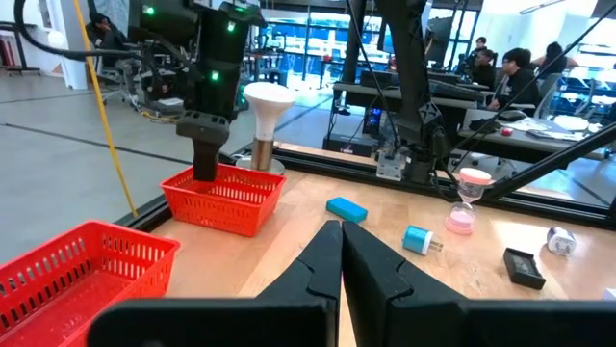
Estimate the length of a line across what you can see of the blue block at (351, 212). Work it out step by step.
True size ≈ 6.7 cm
Edges: (328, 200), (365, 219)
Size in pixels = sqrt((365 - 328)^2 + (219 - 200)^2) = 42 px
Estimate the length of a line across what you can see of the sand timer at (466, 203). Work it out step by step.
True size ≈ 10.3 cm
Edges: (458, 232), (477, 169)
Size in pixels = sqrt((477 - 458)^2 + (232 - 169)^2) = 66 px
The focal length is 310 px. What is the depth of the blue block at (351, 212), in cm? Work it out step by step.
Distance = focal length * true size / size in pixels = 310 * 6.7 / 42 = 49.5 cm
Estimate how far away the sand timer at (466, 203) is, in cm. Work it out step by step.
Distance = focal length * true size / size in pixels = 310 * 10.3 / 66 = 48.4 cm
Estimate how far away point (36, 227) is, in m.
1.719
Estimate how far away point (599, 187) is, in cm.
298.0
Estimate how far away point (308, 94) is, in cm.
424.6
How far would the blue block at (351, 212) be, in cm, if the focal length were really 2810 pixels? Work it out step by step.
Distance = focal length * true size / size in pixels = 2810 * 6.7 / 42 = 448.3 cm
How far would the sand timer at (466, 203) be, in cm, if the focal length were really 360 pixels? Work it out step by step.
Distance = focal length * true size / size in pixels = 360 * 10.3 / 66 = 56.2 cm
